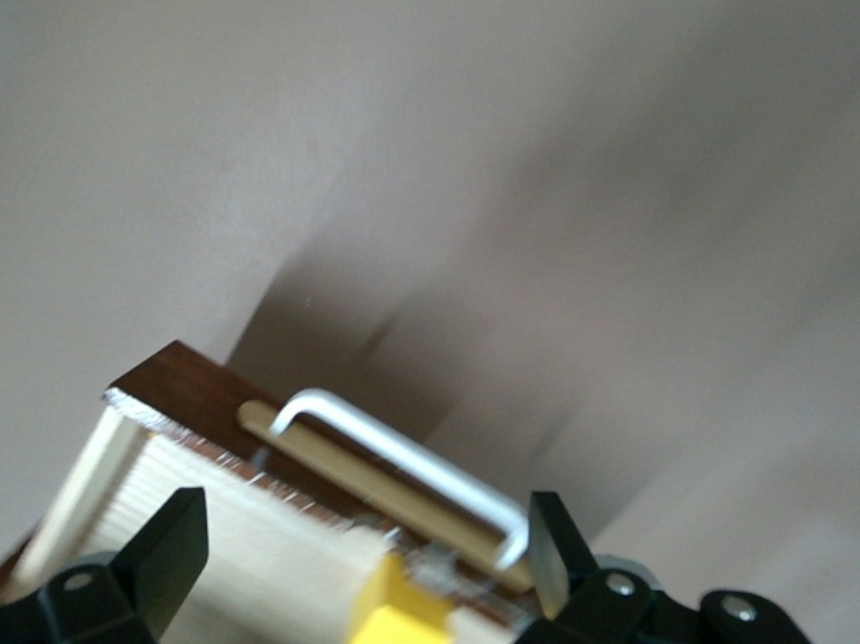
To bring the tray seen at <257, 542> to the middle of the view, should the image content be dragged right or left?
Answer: Right.
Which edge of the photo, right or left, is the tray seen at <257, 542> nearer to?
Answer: Left.
